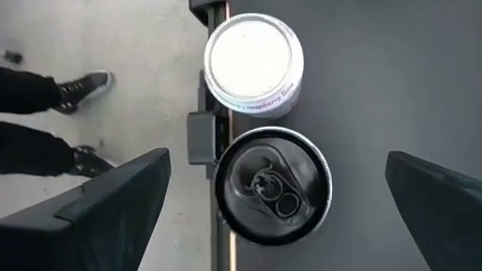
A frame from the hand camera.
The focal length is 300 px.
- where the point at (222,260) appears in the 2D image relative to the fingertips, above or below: below
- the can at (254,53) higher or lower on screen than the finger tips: higher
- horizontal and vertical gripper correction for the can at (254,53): 8 mm to the left, 23 mm up
